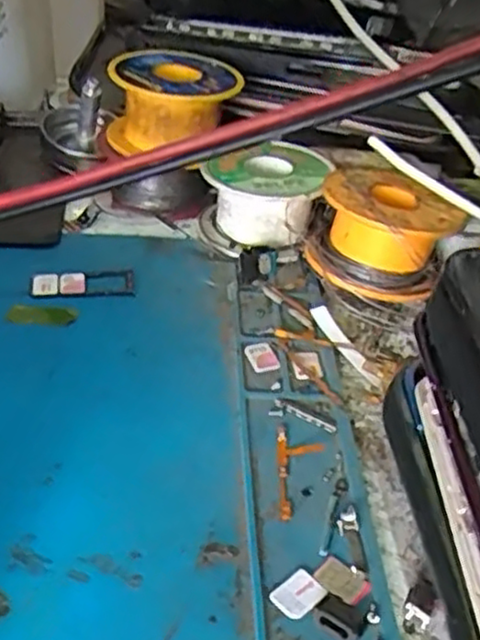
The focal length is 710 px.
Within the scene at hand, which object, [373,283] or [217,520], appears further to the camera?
[373,283]

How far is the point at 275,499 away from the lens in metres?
0.19

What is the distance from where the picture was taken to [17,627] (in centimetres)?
15.3

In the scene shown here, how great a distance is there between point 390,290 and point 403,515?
3.78 inches

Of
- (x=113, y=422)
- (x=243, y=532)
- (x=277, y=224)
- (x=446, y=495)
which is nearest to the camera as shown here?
(x=446, y=495)

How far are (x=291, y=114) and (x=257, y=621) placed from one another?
12.0 cm

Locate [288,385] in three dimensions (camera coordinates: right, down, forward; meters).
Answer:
(0.016, 0.021, 0.227)

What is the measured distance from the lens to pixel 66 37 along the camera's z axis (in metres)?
0.42

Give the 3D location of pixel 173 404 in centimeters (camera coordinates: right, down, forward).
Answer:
(-2.1, 2.6, 21.7)

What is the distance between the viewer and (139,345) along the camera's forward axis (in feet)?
0.78

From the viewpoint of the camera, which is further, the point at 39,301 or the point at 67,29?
the point at 67,29

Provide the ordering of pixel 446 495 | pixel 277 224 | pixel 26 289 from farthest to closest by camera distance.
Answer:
pixel 277 224, pixel 26 289, pixel 446 495

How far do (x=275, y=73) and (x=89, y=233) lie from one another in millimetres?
121

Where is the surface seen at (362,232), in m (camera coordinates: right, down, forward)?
(0.043, -0.031, 0.259)

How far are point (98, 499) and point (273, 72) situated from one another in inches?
9.25

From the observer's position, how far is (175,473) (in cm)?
19.2

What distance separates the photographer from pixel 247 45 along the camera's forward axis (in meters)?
0.34

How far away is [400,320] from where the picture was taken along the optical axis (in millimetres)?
257

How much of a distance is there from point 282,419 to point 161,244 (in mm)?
109

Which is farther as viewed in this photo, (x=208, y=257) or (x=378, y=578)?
(x=208, y=257)

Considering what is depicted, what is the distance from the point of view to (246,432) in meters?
0.21

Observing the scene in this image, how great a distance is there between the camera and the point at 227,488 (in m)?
0.19

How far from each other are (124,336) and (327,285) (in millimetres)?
80
